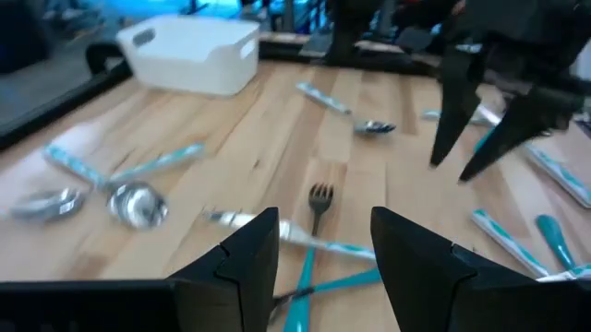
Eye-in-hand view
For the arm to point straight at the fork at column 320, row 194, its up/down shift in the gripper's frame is 6.9 cm down.
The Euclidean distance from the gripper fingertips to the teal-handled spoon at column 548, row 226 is 28.4 cm.
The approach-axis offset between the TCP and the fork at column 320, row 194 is 17.2 cm.
